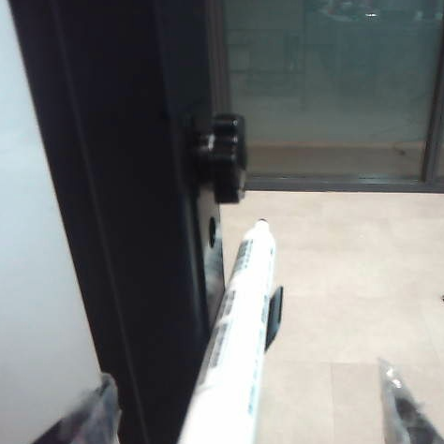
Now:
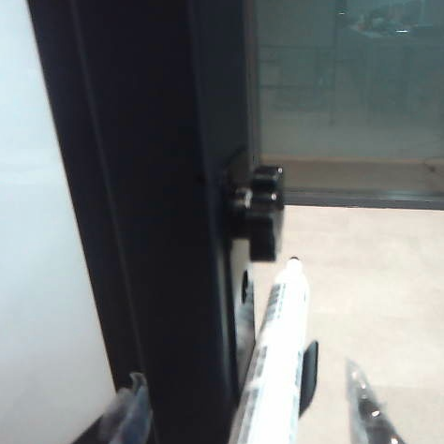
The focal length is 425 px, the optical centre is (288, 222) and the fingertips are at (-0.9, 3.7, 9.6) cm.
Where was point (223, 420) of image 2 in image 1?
[195, 352]
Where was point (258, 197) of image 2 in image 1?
[220, 140]
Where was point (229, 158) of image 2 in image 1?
[193, 104]
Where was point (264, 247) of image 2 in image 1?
[227, 188]
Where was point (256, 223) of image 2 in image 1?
[219, 164]
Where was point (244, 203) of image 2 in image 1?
[207, 147]
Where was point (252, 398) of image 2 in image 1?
[222, 331]
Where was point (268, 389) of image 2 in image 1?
[236, 323]
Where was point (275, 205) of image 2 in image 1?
[237, 148]
